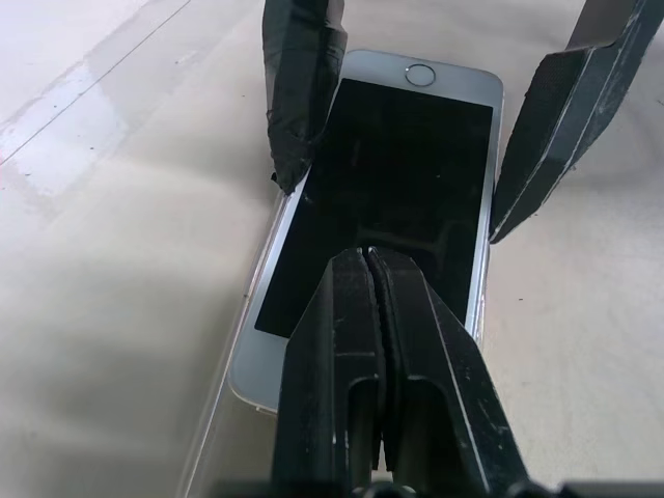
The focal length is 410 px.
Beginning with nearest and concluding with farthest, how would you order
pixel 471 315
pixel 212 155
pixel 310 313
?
pixel 310 313, pixel 471 315, pixel 212 155

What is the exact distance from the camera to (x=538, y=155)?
0.304 ft

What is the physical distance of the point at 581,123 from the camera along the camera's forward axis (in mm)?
88

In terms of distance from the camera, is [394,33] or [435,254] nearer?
[435,254]

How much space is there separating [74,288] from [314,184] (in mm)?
75

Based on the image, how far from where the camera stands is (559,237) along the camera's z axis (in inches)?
4.83

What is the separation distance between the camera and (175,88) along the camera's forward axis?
0.536ft

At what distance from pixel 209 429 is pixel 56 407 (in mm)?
39

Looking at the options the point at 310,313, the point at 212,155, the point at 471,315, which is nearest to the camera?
the point at 310,313

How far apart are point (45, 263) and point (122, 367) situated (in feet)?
0.146

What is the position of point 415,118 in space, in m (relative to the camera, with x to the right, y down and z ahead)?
(0.027, -0.042, 0.132)

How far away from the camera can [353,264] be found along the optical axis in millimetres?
81

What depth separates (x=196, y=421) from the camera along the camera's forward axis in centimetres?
9.7

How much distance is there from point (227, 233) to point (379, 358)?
0.077 meters

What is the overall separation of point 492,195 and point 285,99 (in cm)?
6.3

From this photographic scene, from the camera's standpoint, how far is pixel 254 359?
0.097m

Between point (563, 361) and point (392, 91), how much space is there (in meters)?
0.097

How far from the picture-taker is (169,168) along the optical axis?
0.140 meters

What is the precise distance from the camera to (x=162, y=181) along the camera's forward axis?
0.450 feet

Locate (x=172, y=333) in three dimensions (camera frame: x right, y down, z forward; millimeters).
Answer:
(-42, 22, 108)

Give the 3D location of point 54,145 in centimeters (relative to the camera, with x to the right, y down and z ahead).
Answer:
(-10.1, -3.8, 14.7)

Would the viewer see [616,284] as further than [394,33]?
No

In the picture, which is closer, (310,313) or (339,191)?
(310,313)
